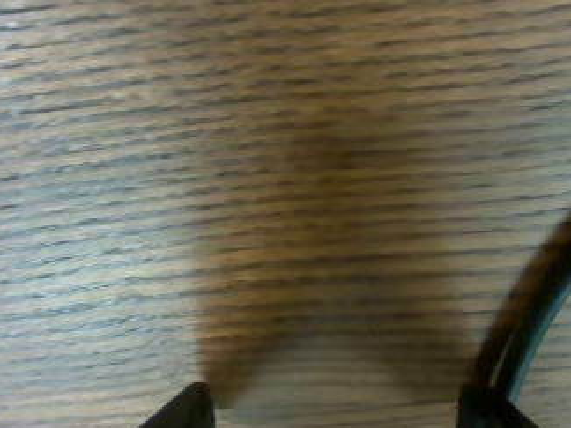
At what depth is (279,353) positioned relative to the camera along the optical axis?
9.4 cm

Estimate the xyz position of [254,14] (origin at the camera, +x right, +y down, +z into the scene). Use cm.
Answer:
(-0.3, -2.3, 6.5)

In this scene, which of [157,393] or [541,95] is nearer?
[541,95]

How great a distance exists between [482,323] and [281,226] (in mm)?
36

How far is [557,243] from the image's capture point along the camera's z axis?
8.0 cm

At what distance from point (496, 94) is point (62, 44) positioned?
5.2cm

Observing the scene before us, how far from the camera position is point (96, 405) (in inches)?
4.10

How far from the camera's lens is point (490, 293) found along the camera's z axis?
86 mm

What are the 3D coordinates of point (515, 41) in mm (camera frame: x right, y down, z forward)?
(27, -20, 64)

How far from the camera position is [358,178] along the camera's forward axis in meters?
0.076

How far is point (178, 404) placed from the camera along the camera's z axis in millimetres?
85

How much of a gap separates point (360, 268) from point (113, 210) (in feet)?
0.117

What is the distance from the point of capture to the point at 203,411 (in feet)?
0.290

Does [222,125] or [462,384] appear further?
[462,384]

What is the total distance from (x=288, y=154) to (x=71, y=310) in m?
0.044

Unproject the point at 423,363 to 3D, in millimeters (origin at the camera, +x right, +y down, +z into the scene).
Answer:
(23, 25, 94)

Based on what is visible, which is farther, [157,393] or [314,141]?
[157,393]

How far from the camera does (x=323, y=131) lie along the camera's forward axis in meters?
0.072

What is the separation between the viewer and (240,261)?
85 millimetres
